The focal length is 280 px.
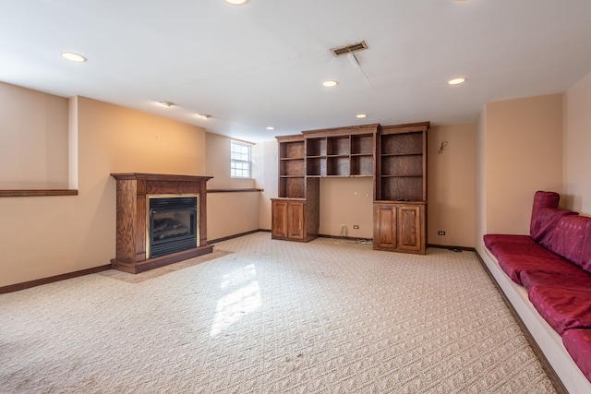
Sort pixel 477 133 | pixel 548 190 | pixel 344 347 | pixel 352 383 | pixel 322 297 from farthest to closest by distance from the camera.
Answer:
pixel 477 133, pixel 548 190, pixel 322 297, pixel 344 347, pixel 352 383

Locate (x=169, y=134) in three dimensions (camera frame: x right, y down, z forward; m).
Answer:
(-2.24, -1.11, 4.96)

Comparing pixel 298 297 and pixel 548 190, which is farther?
pixel 548 190

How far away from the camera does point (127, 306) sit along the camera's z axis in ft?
9.06

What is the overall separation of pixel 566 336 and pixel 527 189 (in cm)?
280

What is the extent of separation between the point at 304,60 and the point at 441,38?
1.15 metres

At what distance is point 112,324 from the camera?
2406 millimetres

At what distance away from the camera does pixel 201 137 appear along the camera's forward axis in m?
5.62

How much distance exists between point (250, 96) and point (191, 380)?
3.13 meters

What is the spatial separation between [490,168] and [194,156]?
194 inches

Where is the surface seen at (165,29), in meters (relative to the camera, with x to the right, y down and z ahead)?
(-0.98, -1.27, 2.12)

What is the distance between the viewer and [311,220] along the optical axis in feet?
20.3

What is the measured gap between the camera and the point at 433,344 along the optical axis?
2.09 meters

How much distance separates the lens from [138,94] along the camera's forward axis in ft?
12.0

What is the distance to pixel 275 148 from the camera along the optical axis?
23.3 feet

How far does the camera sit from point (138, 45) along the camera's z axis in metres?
2.37

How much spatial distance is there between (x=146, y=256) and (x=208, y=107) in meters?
2.37

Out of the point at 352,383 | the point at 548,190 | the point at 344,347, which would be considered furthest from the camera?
the point at 548,190

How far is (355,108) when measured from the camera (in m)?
4.24

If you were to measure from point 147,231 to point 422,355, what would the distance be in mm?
3757

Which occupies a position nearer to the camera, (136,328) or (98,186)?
(136,328)

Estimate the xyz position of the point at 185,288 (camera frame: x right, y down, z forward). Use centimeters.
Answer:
(-128, 106, 326)
